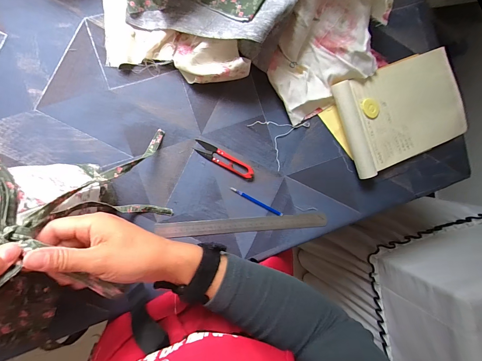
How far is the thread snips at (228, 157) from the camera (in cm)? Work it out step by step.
Edge pixels: (195, 141), (254, 172)
Physical span across the view ~ 12.2 cm
Apparent span = sqrt((254 - 195)**2 + (172 - 141)**2) = 67 px
Focal length ~ 270 px
Depth = focal length * physical span / apparent span = 270 * 12.2 / 67 = 49.2 cm
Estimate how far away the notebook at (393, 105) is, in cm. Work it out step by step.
Edge pixels: (333, 136), (459, 91)
Physical span across the view ~ 26.5 cm
Apparent span = sqrt((459 - 333)**2 + (136 - 91)**2) = 134 px
Depth = focal length * physical span / apparent span = 270 * 26.5 / 134 = 53.4 cm
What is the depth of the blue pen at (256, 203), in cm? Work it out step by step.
Edge pixels: (230, 188), (282, 215)
Physical span across the view ~ 11.1 cm
Apparent span = sqrt((282 - 230)**2 + (215 - 188)**2) = 59 px
Depth = focal length * physical span / apparent span = 270 * 11.1 / 59 = 50.8 cm
